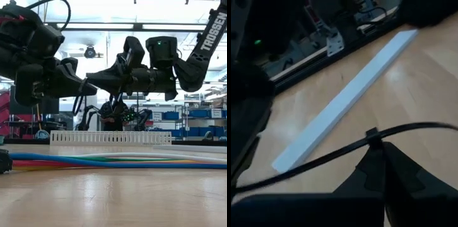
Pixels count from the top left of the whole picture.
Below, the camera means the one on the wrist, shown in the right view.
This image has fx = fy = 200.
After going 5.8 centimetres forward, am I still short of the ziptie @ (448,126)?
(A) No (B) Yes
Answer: B
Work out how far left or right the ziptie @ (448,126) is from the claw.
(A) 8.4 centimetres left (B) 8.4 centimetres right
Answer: B
